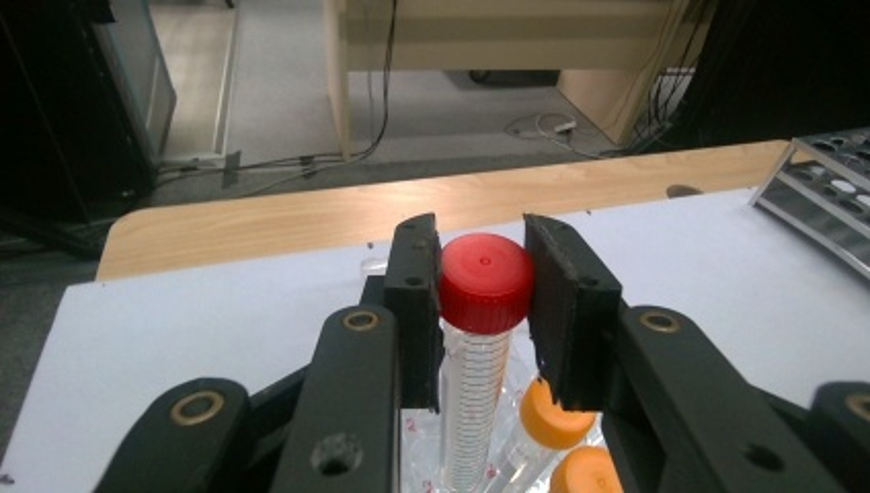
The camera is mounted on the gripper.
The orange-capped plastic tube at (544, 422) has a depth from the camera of 12.7 centimetres.
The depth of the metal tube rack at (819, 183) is 38.9 centimetres.
